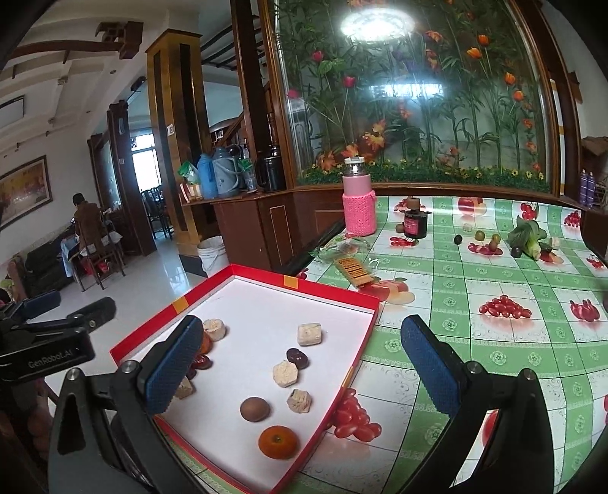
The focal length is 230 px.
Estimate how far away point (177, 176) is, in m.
1.784
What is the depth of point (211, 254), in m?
1.840
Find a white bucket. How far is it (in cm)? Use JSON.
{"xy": [212, 251], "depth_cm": 183.4}
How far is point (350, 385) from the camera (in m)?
0.202
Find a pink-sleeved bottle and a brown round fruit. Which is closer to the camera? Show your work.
Pink-sleeved bottle: at (357, 198), depth ≈ 51.0 cm
Brown round fruit: at (254, 409), depth ≈ 16.7 cm
Comparison: 16.7 < 51.0
Closer to the camera: brown round fruit
